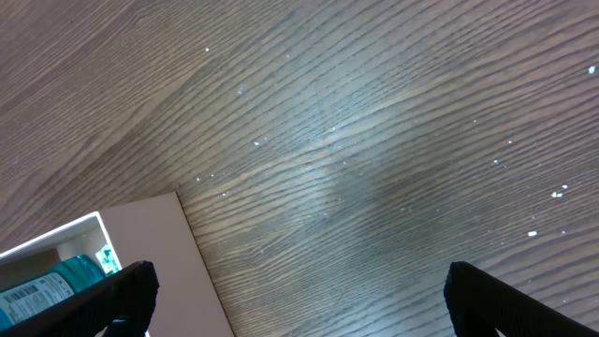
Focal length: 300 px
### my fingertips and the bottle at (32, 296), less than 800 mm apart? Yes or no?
yes

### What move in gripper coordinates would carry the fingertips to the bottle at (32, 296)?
left: 256 mm, then down: 163 mm, then forward: 139 mm

